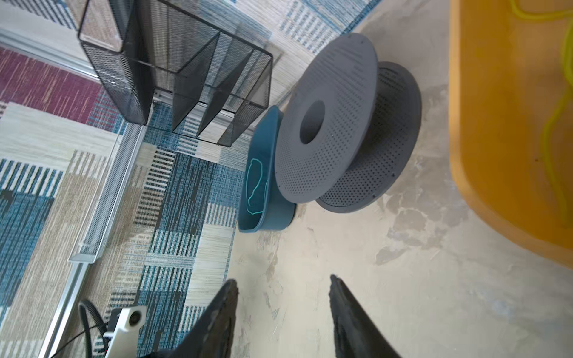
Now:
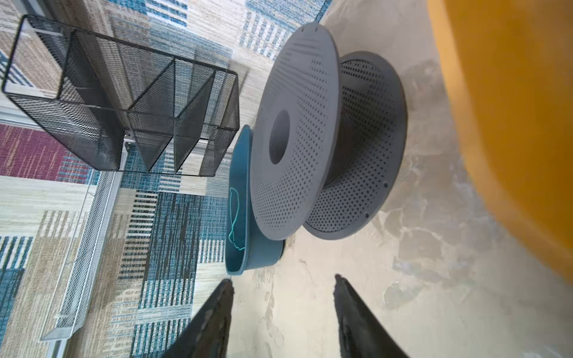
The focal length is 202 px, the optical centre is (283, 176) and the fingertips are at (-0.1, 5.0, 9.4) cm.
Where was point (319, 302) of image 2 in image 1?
[320, 261]
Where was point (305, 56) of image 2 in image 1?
[349, 60]
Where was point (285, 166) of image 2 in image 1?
[314, 148]
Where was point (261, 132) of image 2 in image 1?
[293, 114]
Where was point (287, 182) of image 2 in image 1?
[314, 162]
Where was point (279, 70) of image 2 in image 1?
[320, 65]
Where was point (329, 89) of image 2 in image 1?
[366, 94]
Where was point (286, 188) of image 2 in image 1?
[312, 167]
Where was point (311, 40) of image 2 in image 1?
[356, 49]
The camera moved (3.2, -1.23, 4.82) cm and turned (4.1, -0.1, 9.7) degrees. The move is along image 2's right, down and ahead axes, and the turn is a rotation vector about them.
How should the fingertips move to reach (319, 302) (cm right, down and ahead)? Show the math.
In image 1: (320, 261)
Lens distortion: small
Without the rotation = (320, 261) rotated by (-4.1, 0.1, -9.7) degrees = (337, 271)
Parallax in y = 271 − 302 = -31 px
Pixels from centre = 271 − 176 = 95 px
Depth = (focal length × move down − pixels from centre × move ahead) / parallax = (202 × (-1.23) − 95 × 4.82) / (-31) = (-248.46 − 457.9) / (-31) = -706.36 / (-31) = 22.8 cm
Right of the camera ≈ 4.0 cm
Down from the camera ≈ 13.4 cm
From the fingertips = (right, down, depth) − fingertips = (4.0, 13.4, 22.8) − (-0.1, 5.0, 9.4) = (4.1, 8.4, 13.4) cm
Would closing now pinch that exact spot? no
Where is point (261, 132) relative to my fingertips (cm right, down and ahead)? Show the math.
In image 1: (293, 114)
Lens distortion: small
Without the rotation = (293, 114) rotated by (-4.1, 0.1, -9.7) degrees = (284, 129)
Parallax in x = 284 − 261 = 23 px
Pixels from centre = 284 − 283 = 1 px
Depth = (focal length × move right − pixels from centre × move ahead) / parallax = (202 × 3.2 − 1 × 4.82) / 23 = (646.4 − 4.82) / 23 = 641.58 / 23 = 27.9 cm
Right of the camera ≈ -3.0 cm
Down from the camera ≈ -5.8 cm
From the fingertips = (right, down, depth) − fingertips = (-3.0, -5.8, 27.9) − (-0.1, 5.0, 9.4) = (-2.9, -10.8, 18.5) cm
Would closing now pinch that exact spot? no
